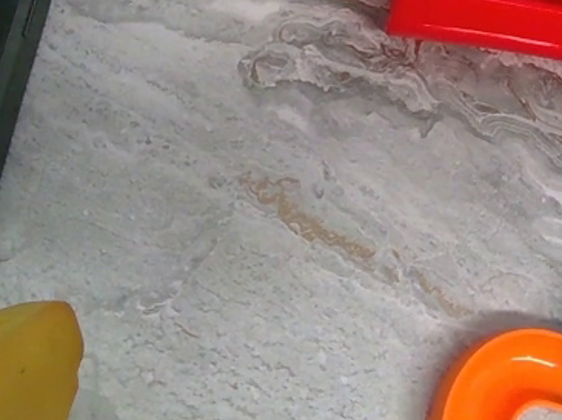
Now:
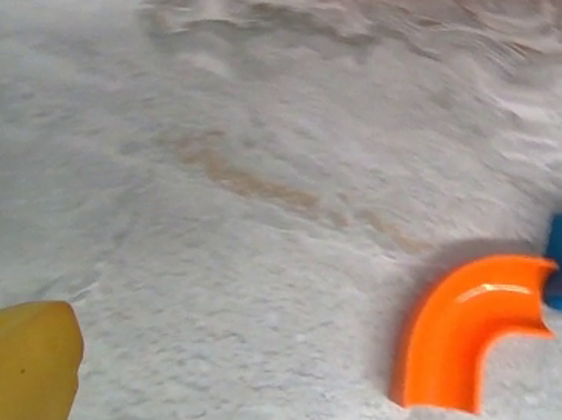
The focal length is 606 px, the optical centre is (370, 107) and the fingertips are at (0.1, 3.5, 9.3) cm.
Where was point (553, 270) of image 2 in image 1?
out of view
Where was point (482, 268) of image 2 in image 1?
[516, 339]
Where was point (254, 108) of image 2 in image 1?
[327, 163]
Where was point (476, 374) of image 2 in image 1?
out of view
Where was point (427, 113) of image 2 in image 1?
[478, 189]
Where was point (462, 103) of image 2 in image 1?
[510, 185]
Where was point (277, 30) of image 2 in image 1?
[355, 97]
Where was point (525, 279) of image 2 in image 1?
[555, 355]
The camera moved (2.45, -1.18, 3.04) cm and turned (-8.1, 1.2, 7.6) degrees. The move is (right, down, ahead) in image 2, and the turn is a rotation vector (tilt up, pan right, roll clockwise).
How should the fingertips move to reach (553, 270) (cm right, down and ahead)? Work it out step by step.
Match in image 1: out of view, so can't triangulate
Depth ≈ 26.3 cm
Right of the camera = (x - centre x) × depth / focal length = (553 - 370) × 26.3 / 606 = 7.9 cm
Down from the camera = (y - centre y) × depth / focal length = (270 - 107) × 26.3 / 606 = 7.1 cm
From the fingertips = (right, down, depth) - fingertips = (7.9, 7.1, 26.3) - (0.1, 3.5, 9.3) = (7.8, 3.6, 17.0) cm
Is that point where the fingertips would close? no
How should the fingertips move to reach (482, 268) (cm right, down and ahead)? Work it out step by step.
Match in image 1: (516, 339)
Lens distortion: small
With the camera's turn undone = (516, 339) rotated by (8.1, -1.2, -7.6) degrees = (520, 225)
Shift in y = 225 - 268 = -43 px
Pixels from centre = 225 - 107 = 118 px
Depth = (focal length × move down - pixels from centre × move ahead) / shift = (606 × (-1.18) - 118 × 3.04) / (-43) = (-715.08 - 358.72) / (-43) = -1073.8 / (-43) = 25.0 cm
Right of the camera = (x - centre x) × depth / focal length = (482 - 370) × 25.0 / 606 = 4.6 cm
Down from the camera = (y - centre y) × depth / focal length = (268 - 107) × 25.0 / 606 = 6.6 cm
From the fingertips = (right, down, depth) - fingertips = (4.6, 6.6, 25.0) - (0.1, 3.5, 9.3) = (4.5, 3.1, 15.7) cm
Is that point where the fingertips would close? no
